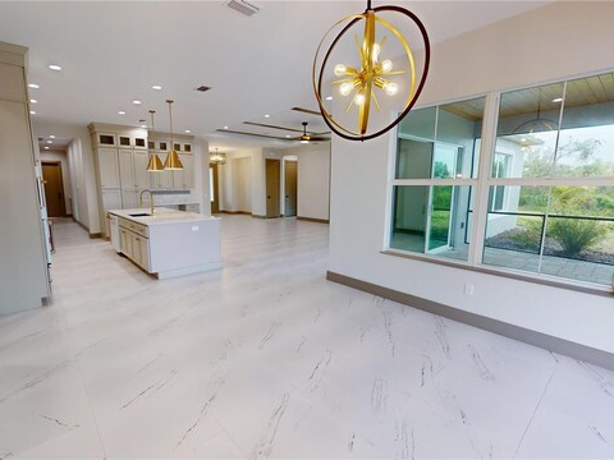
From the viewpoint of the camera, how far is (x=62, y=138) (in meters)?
7.40

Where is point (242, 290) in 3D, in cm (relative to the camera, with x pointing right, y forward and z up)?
(-88, 404, -81)

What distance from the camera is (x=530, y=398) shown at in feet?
7.28

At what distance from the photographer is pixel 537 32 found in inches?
107

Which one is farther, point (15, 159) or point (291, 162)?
point (291, 162)

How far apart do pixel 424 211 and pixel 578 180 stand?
4.51 ft

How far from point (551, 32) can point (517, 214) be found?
1635mm

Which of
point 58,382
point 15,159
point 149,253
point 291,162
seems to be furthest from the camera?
point 291,162

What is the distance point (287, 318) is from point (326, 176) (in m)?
7.78

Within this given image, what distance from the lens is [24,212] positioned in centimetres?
308

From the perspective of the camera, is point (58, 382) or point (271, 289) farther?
point (271, 289)

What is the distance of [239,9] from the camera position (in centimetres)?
253

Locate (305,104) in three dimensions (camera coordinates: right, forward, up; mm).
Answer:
(-67, 5510, 2248)

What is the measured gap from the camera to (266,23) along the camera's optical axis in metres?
2.79

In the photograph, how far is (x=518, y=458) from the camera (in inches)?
68.2

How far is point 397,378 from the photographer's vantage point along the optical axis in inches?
92.1

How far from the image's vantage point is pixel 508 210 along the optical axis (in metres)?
3.38

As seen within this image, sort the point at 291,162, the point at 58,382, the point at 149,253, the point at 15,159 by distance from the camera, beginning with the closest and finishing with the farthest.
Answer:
the point at 58,382 < the point at 15,159 < the point at 149,253 < the point at 291,162

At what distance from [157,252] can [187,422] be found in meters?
3.00

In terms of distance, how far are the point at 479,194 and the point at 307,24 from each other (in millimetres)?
2302

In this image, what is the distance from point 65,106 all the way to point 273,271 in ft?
15.9

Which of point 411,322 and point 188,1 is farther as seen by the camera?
point 411,322

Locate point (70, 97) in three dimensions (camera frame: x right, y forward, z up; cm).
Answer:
(-389, 471, 217)
